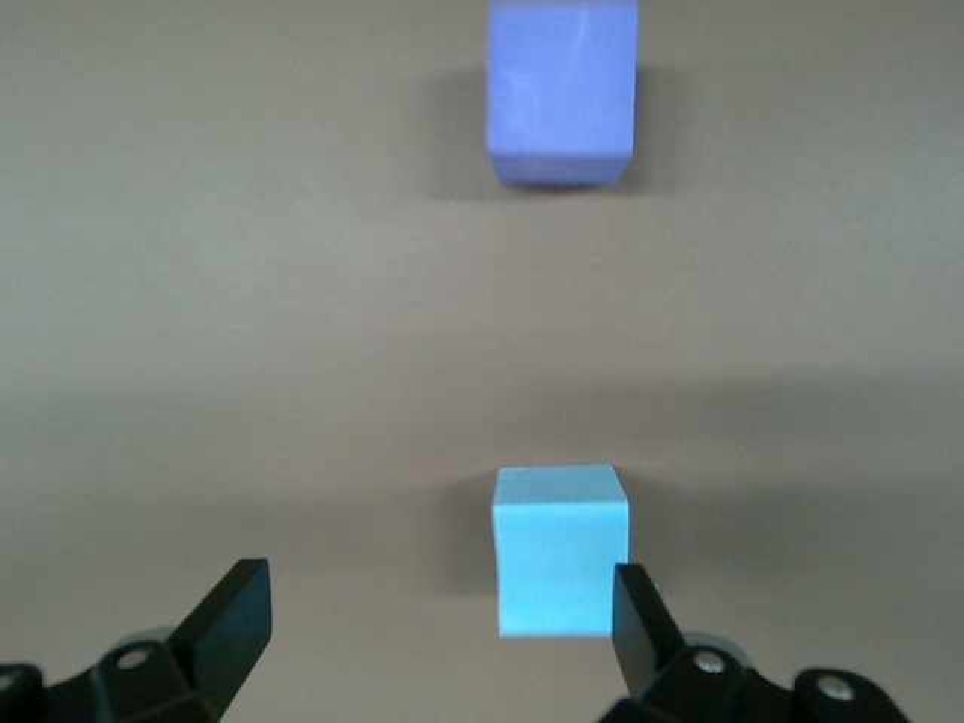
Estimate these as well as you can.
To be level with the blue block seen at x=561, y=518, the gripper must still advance 8.8cm.
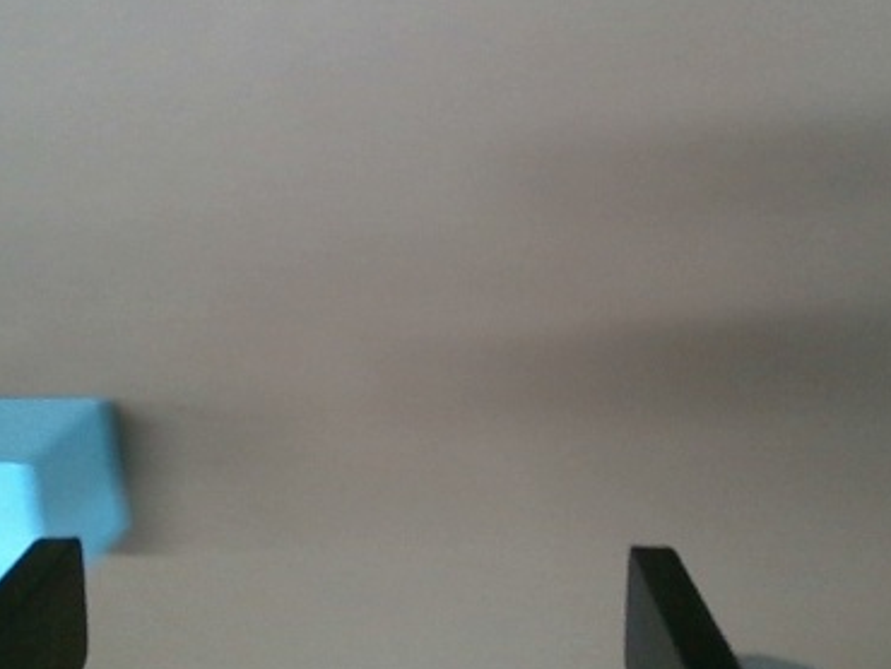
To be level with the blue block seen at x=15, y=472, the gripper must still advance 17.2cm.
